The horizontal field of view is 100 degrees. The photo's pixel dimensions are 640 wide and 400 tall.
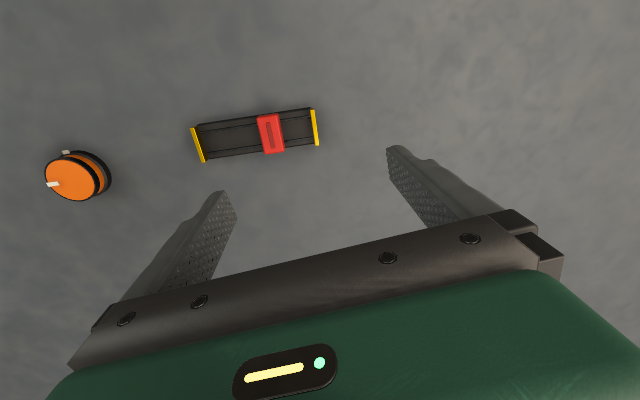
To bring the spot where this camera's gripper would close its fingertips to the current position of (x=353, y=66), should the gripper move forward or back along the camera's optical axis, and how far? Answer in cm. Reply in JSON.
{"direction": "forward", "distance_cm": 16.7}

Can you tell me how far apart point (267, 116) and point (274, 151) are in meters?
0.046

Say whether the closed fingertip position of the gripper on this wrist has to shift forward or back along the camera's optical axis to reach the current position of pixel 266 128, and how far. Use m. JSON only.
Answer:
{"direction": "forward", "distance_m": 0.166}

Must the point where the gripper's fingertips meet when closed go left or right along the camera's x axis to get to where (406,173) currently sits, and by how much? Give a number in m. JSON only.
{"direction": "right", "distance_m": 0.053}

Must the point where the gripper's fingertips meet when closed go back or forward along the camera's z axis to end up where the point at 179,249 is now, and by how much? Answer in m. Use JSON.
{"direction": "back", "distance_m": 0.062}

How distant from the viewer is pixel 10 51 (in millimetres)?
325

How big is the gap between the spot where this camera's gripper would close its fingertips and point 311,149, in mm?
221

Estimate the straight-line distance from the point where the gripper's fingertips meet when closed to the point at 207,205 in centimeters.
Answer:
6.5

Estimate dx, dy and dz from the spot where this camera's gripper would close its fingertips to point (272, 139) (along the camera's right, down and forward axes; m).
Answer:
(-0.055, -0.069, 0.170)

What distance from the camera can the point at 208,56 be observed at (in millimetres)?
338

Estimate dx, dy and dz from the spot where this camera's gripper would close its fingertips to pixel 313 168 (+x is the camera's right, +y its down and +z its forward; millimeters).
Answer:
(-2, -37, 225)

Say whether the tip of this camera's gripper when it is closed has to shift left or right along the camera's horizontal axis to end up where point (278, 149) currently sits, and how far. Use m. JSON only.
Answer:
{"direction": "left", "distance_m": 0.048}

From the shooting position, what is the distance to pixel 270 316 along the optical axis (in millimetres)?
61

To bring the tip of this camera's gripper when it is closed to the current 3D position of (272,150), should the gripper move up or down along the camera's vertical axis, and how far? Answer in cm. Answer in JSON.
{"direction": "up", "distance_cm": 5.6}

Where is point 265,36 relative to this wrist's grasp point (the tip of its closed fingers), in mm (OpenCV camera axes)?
(-59, -191, 147)

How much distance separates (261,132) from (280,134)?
0.081 feet

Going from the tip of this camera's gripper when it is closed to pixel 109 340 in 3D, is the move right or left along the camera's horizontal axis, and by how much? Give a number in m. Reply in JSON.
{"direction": "left", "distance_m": 0.044}

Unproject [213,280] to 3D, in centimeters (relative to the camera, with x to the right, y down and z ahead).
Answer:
(-3.1, 2.3, 7.8)

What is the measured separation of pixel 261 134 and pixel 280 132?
2.5 cm

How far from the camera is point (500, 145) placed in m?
0.410
